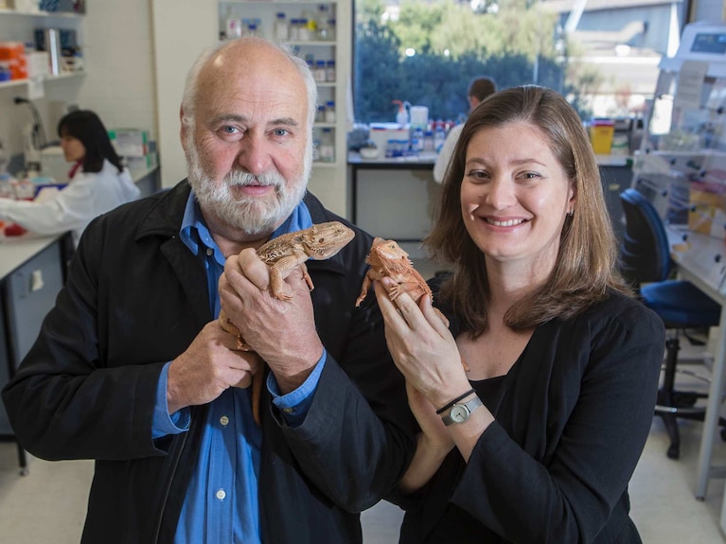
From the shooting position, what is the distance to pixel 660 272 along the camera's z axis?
3.79 metres

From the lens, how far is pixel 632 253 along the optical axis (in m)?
4.04

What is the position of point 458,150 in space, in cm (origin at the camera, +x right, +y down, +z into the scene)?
(21, -26, 163)

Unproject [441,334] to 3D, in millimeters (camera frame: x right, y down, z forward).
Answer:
(144, 115, 1380)

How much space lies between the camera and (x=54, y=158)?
17.6 feet

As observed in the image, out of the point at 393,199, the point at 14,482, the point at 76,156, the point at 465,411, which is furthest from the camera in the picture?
the point at 393,199

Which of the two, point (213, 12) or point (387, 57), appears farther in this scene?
point (387, 57)

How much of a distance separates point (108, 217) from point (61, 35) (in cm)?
497

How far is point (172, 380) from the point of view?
1.38 meters

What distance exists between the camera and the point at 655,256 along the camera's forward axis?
12.5 ft

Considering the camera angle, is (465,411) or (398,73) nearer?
(465,411)

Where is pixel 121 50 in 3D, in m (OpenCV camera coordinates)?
(-2.05, -1.88, 6.39)

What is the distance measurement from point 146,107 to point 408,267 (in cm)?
563

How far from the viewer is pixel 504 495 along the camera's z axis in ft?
4.39

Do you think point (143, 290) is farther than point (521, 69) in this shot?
No

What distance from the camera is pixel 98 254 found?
157 centimetres

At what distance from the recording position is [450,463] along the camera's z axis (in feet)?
5.03

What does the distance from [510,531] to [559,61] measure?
6.94m

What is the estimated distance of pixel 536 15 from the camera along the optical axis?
744 centimetres

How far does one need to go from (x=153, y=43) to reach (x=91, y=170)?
92.1 inches

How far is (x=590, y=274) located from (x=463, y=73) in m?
6.36

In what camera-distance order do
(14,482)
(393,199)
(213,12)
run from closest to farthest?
1. (14,482)
2. (213,12)
3. (393,199)

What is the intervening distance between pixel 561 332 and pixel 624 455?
253mm
